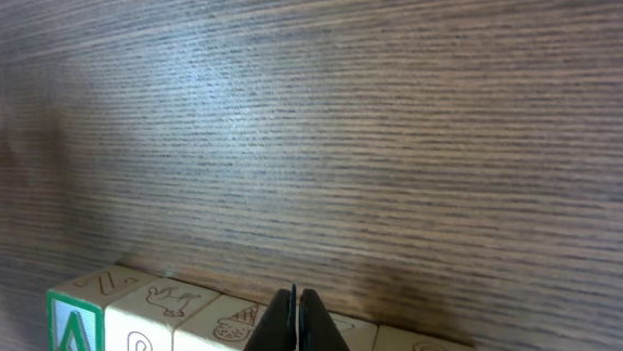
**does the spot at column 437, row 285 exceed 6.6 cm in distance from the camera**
Yes.

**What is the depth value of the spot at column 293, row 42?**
11.8 cm.

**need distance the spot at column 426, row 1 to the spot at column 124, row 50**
11.7 cm.

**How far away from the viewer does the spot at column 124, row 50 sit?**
14.2 cm.

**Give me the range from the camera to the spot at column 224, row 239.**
13.4 cm.

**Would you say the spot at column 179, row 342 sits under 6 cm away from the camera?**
No.

